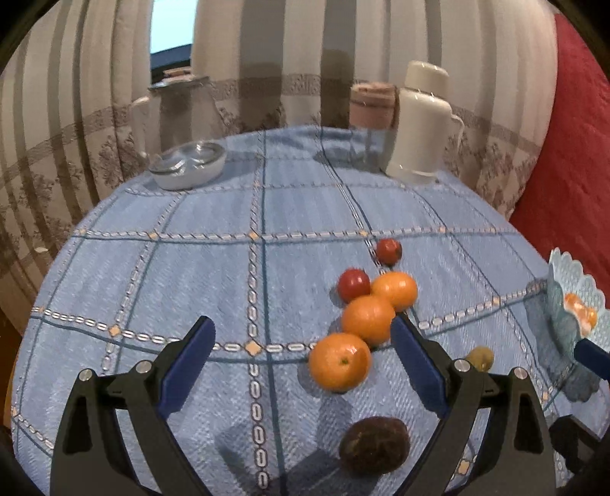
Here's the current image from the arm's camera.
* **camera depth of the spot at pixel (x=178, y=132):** 343 mm
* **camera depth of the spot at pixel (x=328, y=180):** 375 mm
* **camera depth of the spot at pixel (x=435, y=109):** 311 mm
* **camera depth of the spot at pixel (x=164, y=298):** 183 mm
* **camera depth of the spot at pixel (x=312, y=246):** 250 mm
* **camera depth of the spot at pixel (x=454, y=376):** 61 mm
